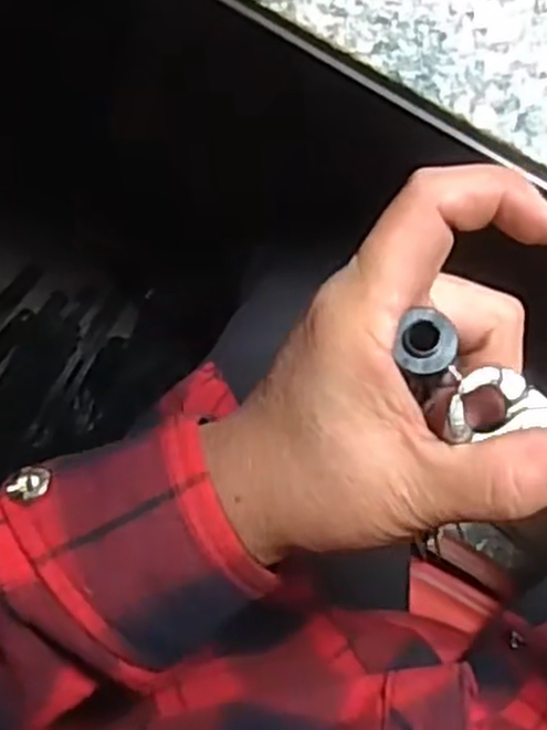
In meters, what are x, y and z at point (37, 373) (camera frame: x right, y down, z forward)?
(-0.294, 0.011, 1.154)

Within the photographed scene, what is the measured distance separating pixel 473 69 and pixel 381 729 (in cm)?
23.5

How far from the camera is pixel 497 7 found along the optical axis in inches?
12.97

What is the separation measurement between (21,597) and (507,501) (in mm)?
142

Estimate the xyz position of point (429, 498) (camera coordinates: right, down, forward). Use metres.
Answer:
(0.041, 0.035, 0.223)

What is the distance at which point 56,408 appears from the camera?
108.5 cm

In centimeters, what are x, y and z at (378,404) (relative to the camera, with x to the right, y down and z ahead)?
(2.8, 1.0, 22.6)

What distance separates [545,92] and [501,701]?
9.39 inches

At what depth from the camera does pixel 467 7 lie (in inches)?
13.01

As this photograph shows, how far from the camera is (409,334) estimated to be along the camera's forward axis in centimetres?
22.4

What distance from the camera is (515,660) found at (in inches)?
14.67

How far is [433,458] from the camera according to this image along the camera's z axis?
8.74 inches

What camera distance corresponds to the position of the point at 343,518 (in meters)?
0.23

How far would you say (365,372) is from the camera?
224mm

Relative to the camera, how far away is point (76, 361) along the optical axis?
1.12m

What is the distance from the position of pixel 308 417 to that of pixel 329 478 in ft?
0.06
